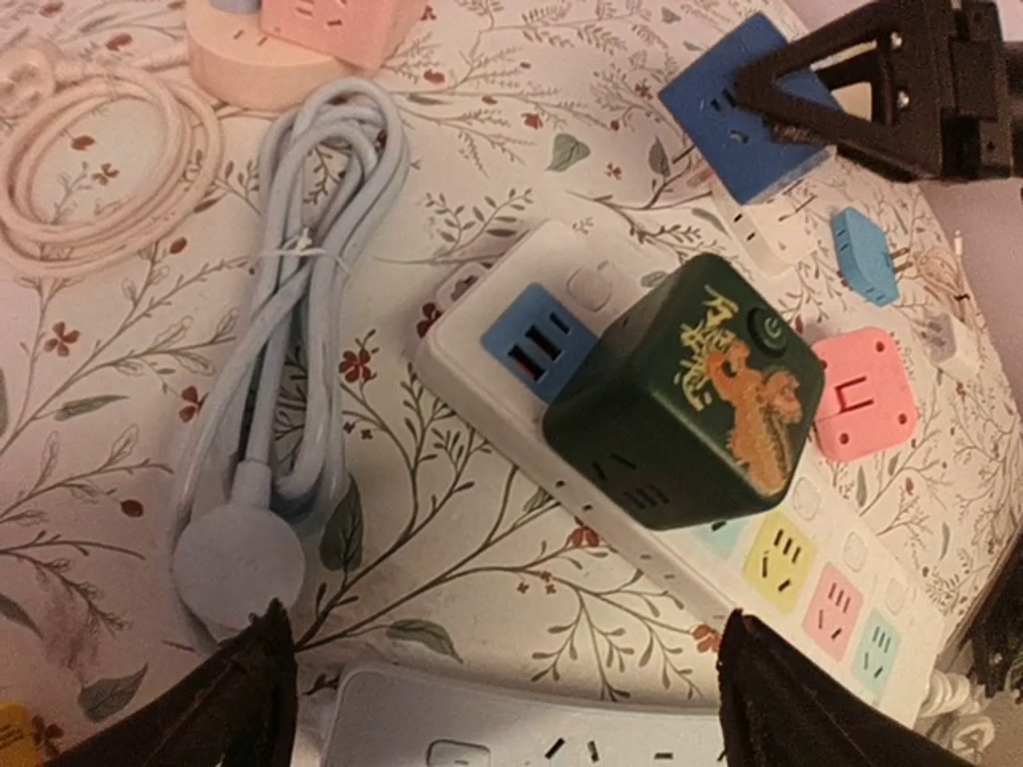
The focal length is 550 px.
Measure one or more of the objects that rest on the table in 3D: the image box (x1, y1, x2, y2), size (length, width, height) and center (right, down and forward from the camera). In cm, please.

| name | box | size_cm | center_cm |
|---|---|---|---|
| light blue cable | [173, 78, 409, 535] | [18.6, 5.9, 3.3] | [-7.1, -4.3, 17.6] |

